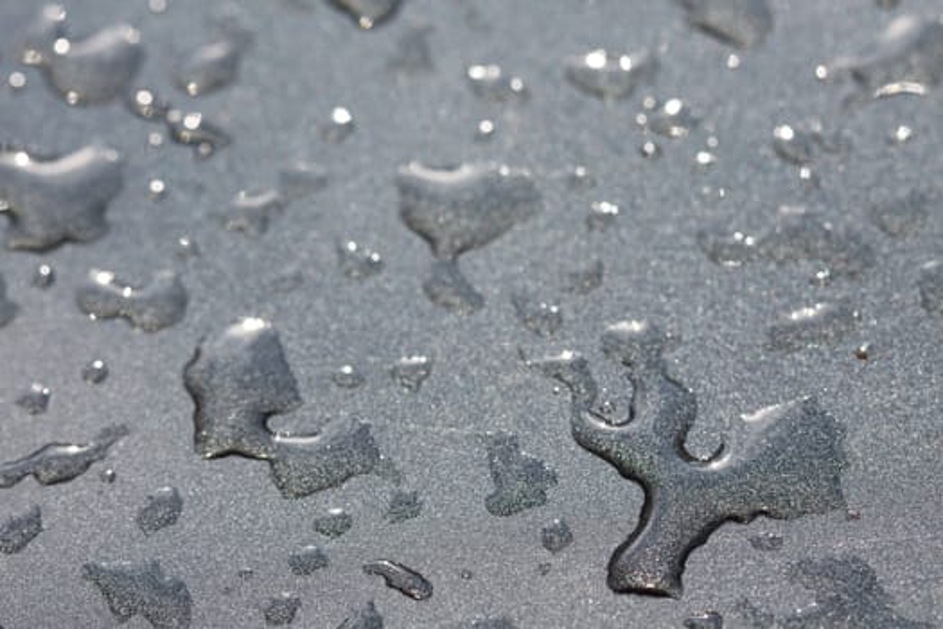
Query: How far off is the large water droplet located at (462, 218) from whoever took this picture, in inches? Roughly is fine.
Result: 7
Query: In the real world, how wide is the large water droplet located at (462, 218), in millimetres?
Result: 13
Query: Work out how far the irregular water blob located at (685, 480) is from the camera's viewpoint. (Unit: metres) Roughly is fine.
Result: 0.15
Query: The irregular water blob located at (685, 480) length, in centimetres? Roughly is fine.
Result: 3
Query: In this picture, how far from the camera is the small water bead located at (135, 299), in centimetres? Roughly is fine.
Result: 17
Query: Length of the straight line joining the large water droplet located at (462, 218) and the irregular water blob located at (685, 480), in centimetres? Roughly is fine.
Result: 3
